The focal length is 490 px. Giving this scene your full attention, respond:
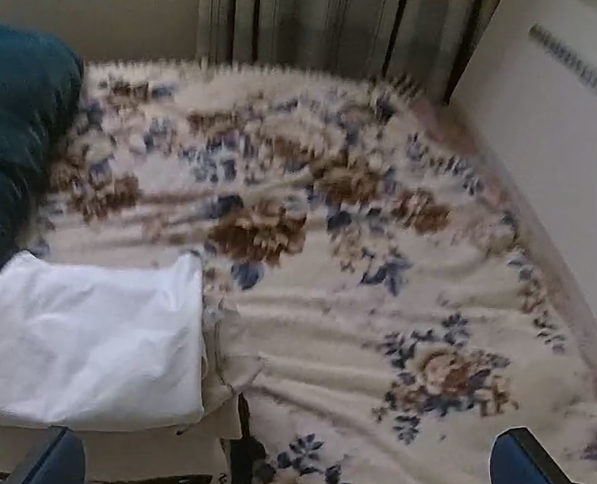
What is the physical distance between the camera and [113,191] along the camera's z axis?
0.841 metres

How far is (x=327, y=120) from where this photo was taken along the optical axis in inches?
44.14

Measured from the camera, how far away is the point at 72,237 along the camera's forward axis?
75.1cm

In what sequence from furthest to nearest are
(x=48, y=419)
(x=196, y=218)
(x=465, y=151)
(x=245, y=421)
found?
(x=465, y=151), (x=196, y=218), (x=245, y=421), (x=48, y=419)

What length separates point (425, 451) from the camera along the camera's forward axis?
1.873ft

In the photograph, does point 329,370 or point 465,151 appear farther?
point 465,151

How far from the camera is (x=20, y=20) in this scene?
1308 millimetres

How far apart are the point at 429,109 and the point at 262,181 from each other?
0.616m

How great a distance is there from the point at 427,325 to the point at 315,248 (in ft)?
0.724

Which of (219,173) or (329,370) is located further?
(219,173)

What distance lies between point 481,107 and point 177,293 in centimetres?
113.0

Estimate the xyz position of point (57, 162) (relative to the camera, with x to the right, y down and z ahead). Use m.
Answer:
(-0.475, -0.166, 0.882)

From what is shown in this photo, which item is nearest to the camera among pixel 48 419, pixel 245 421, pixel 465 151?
pixel 48 419

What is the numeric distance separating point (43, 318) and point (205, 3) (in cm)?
114.7

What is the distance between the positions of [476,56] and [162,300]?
4.178ft

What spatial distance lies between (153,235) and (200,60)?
2.735ft

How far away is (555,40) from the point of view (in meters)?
1.029

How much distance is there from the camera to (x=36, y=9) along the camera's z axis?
1296 millimetres

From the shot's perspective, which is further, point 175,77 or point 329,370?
point 175,77

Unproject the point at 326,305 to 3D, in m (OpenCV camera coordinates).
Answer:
(0.041, 0.094, 0.724)

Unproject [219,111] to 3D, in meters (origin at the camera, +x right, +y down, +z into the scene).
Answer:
(-0.179, -0.302, 1.088)

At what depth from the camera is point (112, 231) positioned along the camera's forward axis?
0.774 metres

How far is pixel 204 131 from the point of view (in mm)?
1017
